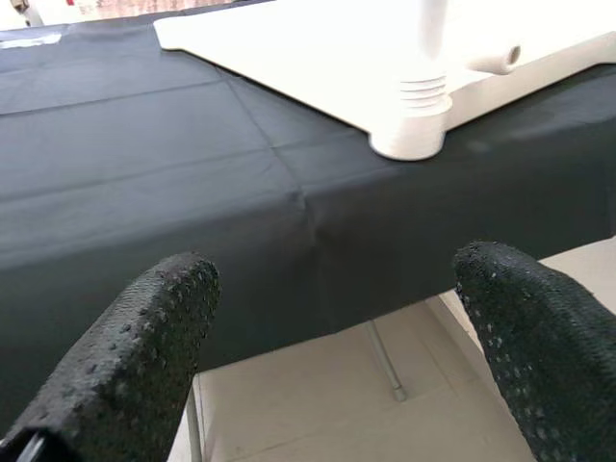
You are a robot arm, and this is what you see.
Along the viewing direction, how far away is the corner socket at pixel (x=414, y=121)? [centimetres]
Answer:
It's about 23.4cm away.
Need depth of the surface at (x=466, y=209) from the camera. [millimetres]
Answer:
Approximately 271mm.
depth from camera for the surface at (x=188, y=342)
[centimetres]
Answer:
Somewhere near 8.1cm.
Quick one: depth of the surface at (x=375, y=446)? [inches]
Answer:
Roughly 30.6in from the viewpoint.
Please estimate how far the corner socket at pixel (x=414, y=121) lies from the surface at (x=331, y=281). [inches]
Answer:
About 4.4in, straight-line.
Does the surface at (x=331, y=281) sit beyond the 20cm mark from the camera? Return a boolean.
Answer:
True
